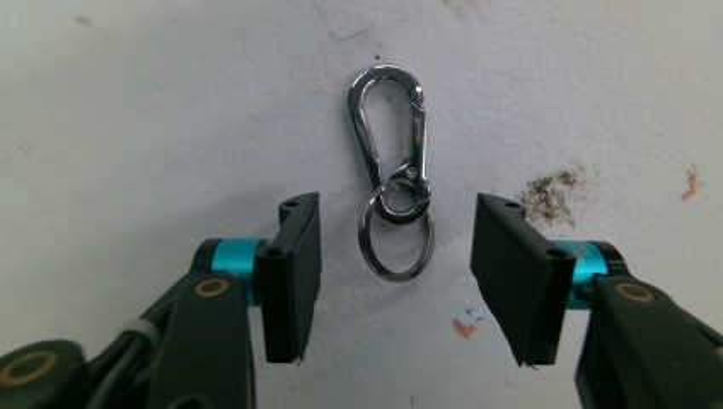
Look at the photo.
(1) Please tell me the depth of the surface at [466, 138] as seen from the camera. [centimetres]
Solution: 12.1 cm
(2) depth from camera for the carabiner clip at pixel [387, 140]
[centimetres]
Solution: 11.7 cm
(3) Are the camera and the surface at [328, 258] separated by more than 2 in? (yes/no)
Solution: yes
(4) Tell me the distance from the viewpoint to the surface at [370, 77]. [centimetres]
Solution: 11.3 cm
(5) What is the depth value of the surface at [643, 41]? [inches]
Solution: 5.0 in
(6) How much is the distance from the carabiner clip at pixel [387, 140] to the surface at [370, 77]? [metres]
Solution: 0.020 m
